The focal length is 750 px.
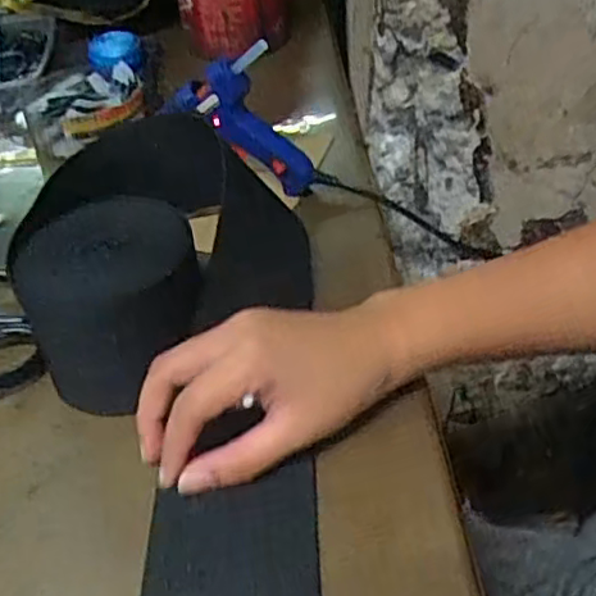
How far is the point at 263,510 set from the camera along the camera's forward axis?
359 mm

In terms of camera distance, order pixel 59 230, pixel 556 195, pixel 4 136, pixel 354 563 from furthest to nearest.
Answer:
pixel 4 136 → pixel 556 195 → pixel 59 230 → pixel 354 563

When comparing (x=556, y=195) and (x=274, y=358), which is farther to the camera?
(x=556, y=195)

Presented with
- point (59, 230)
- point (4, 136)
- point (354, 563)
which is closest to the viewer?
point (354, 563)

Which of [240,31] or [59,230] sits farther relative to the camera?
[240,31]

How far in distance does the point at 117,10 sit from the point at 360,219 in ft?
1.43

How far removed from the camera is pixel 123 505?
1.199ft

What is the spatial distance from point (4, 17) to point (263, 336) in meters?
0.63

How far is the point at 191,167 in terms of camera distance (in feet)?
1.49

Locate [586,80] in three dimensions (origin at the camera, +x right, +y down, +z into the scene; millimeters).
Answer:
(179, -135, 461)

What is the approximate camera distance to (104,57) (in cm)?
70.0

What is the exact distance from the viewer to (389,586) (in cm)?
32.9

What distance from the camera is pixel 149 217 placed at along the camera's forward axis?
1.443 ft

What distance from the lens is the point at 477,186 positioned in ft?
1.69

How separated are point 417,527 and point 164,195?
23.7 centimetres

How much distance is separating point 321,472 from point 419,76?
0.863 ft

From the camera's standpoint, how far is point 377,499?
0.36m

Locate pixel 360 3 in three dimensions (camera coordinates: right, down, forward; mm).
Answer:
(54, -252, 629)

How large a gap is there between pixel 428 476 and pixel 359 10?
0.43m

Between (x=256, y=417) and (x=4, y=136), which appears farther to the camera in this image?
(x=4, y=136)

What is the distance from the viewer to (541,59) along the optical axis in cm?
44.9

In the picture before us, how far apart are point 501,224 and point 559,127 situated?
0.08 m

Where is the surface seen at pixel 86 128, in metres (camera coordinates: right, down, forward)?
(-0.168, -0.134, 0.587)
